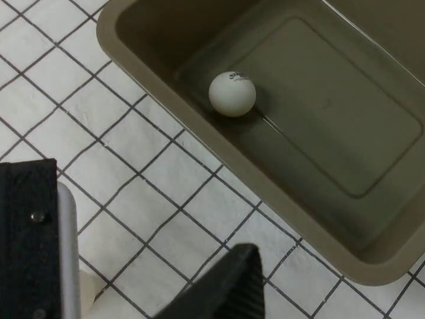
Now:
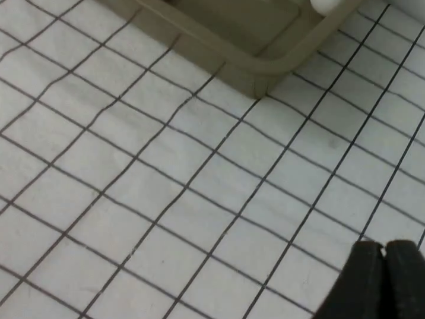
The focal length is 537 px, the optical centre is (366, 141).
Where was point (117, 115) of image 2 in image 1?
hidden
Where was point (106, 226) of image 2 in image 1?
out of view
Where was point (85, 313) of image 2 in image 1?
out of view
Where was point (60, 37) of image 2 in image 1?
[172, 166]
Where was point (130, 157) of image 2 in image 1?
out of view
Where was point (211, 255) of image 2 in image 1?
out of view
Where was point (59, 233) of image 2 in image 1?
out of view
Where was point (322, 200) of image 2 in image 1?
out of view
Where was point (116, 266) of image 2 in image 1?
out of view
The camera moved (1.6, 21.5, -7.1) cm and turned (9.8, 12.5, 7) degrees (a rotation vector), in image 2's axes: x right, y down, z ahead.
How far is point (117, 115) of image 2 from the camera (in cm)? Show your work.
Match in image 1: hidden, so can't triangulate
Depth: about 45.3 cm
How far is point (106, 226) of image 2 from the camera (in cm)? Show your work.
Match in image 1: out of view, so can't triangulate
Depth: about 40.4 cm
